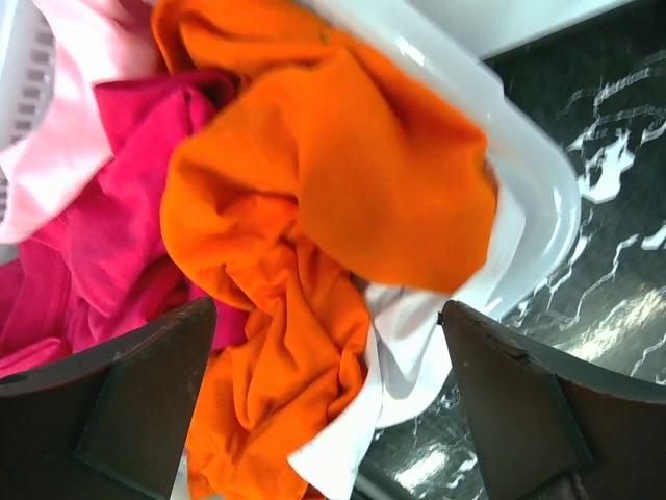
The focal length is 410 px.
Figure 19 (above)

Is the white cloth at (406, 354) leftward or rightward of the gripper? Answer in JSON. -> {"estimate": "right"}
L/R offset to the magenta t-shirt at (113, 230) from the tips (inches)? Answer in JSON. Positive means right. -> {"right_in": -4.1}
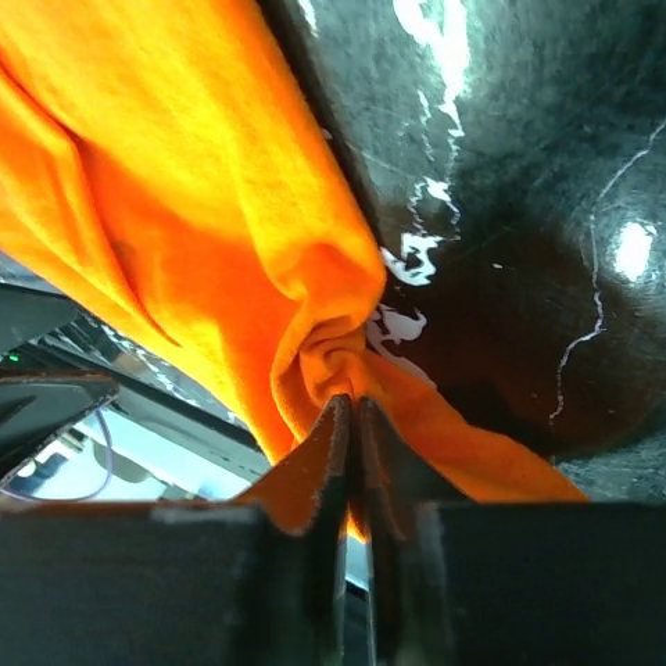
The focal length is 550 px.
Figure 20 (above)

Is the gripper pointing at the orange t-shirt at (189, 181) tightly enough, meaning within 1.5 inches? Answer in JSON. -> {"estimate": false}
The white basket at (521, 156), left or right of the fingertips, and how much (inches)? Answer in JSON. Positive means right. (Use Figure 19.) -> {"right_in": 2.8}
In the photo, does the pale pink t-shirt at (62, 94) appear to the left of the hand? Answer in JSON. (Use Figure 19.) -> {"estimate": true}
